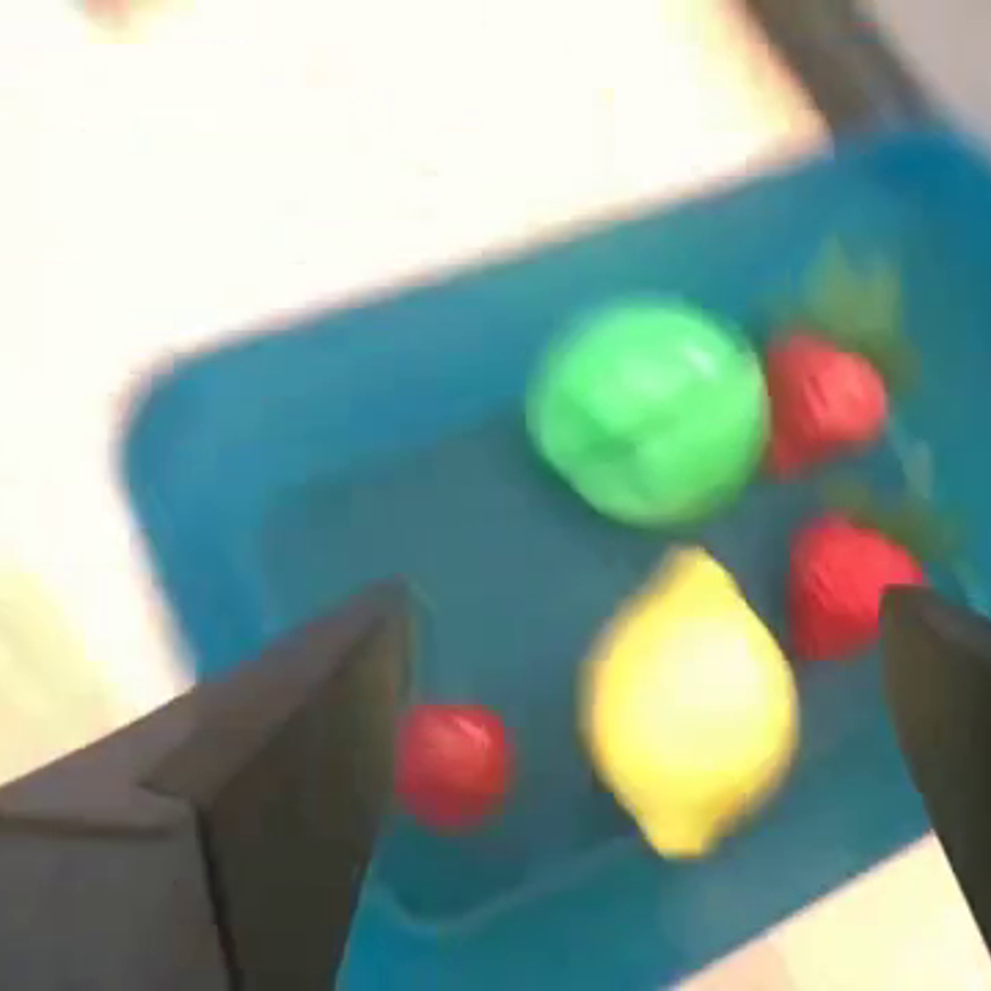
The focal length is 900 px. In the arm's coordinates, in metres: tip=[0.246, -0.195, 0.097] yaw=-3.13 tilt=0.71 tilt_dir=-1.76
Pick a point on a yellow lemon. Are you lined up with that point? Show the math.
Yellow lemon: pixel (686, 700)
Spot straight below the gripper: (535, 713)
Error right in the image ~ 0.023 m
Error up in the image ~ 0.000 m
Image right, in the arm's axes = (cos(yaw), sin(yaw)) = (cos(-3.13), sin(-3.13)) = (-1.000, -0.012)
Image up, in the arm's axes = (-sin(yaw), cos(yaw)) = (0.012, -1.000)
Move = error right * image right + error up * image up = 0.023 * (-1.000, -0.012) + 0.000 * (0.012, -1.000) = (-0.023, 0.000) m
New position = tip + move = (0.246, -0.195) + (-0.023, 0.000) = (0.223, -0.195) m
Length of the move = sqrt((-0.023)**2 + 0.000**2) = 0.023 m
Lined up (within 0.02 m)? 0.023 >= 0.02, so no
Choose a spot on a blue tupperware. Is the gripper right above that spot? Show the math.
Blue tupperware: pixel (216, 496)
Spot straight below the gripper: (535, 713)
Error right in the image ~ -0.074 m
Error up in the image ~ 0.043 m
Image right, in the arm's axes = (cos(yaw), sin(yaw)) = (cos(-3.13), sin(-3.13)) = (-1.000, -0.012)
Image up, in the arm's axes = (-sin(yaw), cos(yaw)) = (0.012, -1.000)
Move = error right * image right + error up * image up = -0.074 * (-1.000, -0.012) + 0.043 * (0.012, -1.000) = (0.075, -0.042) m
New position = tip + move = (0.246, -0.195) + (0.075, -0.042) = (0.321, -0.237) m
Length of the move = sqrt(0.075**2 + (-0.042)**2) = 0.086 m
Lined up (within 0.02 m)? 0.086 >= 0.02, so no
